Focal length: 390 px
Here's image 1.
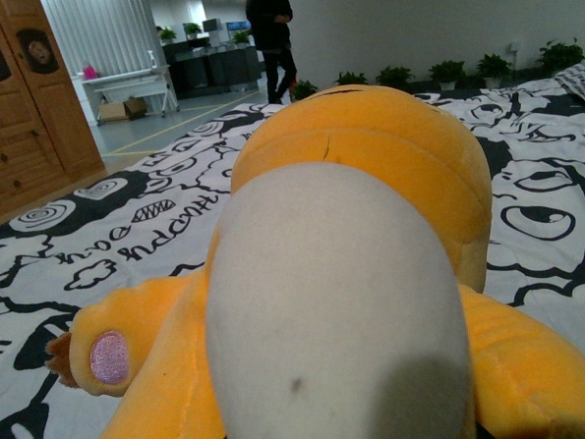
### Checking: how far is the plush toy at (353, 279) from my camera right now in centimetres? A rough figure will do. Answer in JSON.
{"estimate_cm": 8}

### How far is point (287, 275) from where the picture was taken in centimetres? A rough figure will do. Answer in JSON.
{"estimate_cm": 9}

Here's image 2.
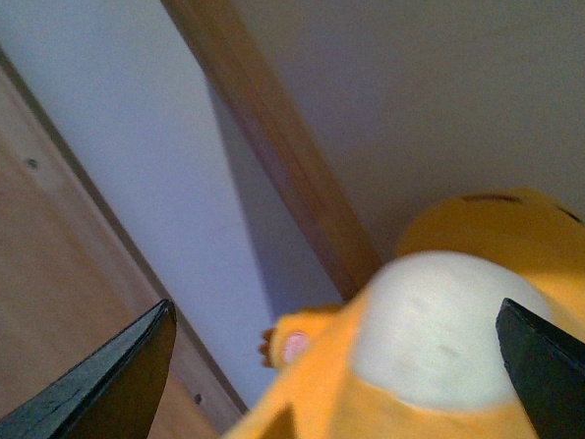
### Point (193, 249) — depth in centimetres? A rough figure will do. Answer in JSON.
{"estimate_cm": 46}

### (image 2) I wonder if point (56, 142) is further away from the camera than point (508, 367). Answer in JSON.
{"estimate": true}

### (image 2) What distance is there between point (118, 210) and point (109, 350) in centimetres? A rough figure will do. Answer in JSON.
{"estimate_cm": 43}

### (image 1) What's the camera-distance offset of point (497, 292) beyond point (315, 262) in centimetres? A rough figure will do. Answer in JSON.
{"estimate_cm": 27}

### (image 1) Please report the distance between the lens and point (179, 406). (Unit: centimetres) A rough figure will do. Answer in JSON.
{"estimate_cm": 9}

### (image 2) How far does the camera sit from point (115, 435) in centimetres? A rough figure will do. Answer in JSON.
{"estimate_cm": 8}

